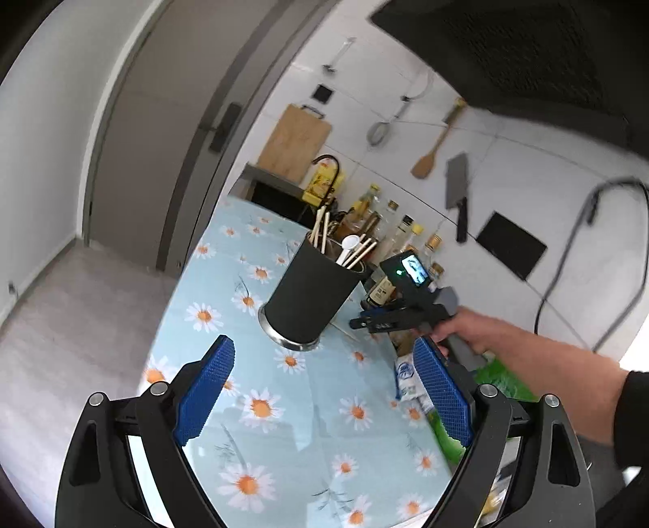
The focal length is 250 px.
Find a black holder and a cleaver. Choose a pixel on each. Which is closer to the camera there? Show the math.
Black holder: pixel (314, 286), depth ≈ 35.2 cm
Cleaver: pixel (458, 165), depth ≈ 61.9 cm
Compare the depths: 35.2 < 61.9
Closer: black holder
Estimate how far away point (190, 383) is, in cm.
7.5
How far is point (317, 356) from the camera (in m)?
0.412
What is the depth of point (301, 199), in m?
1.281
